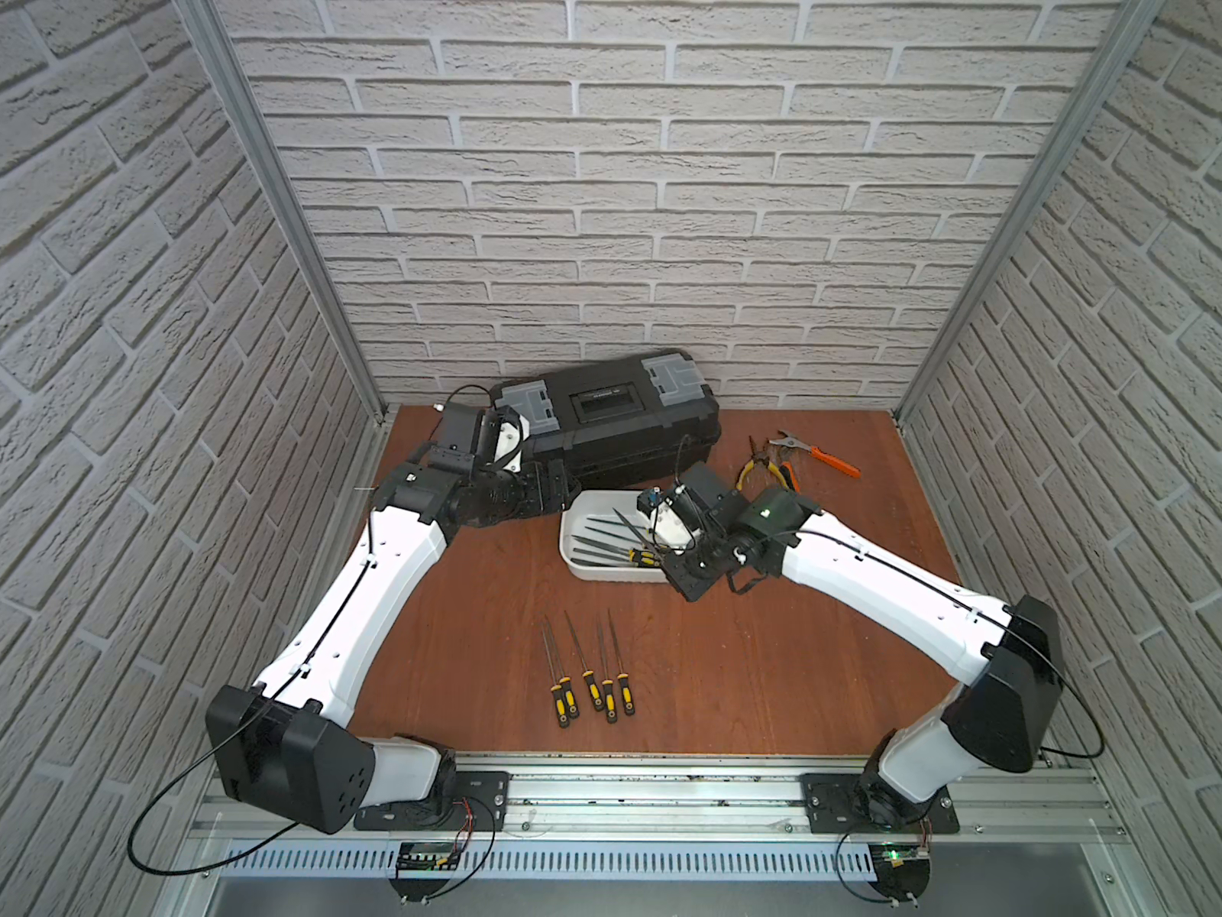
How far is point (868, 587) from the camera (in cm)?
48.6
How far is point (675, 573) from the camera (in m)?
0.697
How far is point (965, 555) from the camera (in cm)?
106.2
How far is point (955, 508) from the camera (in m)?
1.103
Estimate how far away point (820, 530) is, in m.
0.530
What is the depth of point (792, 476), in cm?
110.4
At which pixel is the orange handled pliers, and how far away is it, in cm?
(785, 442), 116.1 cm
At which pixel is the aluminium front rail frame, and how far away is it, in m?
(750, 801), 0.771 m
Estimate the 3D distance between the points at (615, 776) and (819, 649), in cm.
38.4
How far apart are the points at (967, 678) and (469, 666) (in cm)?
69.3
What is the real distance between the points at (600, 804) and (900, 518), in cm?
74.1
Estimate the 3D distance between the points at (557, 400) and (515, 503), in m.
0.363
